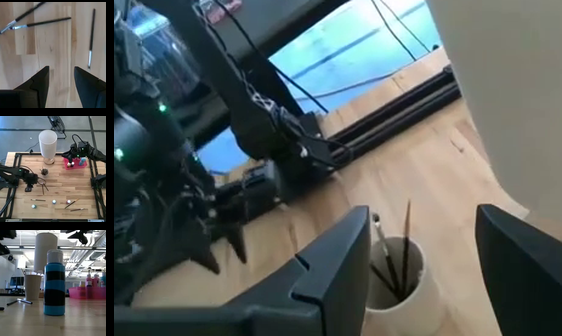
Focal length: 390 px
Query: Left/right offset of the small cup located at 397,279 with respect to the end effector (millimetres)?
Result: left 6
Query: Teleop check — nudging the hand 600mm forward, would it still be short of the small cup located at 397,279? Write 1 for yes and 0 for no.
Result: 0
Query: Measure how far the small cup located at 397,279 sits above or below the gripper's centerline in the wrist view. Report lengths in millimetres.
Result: down 226
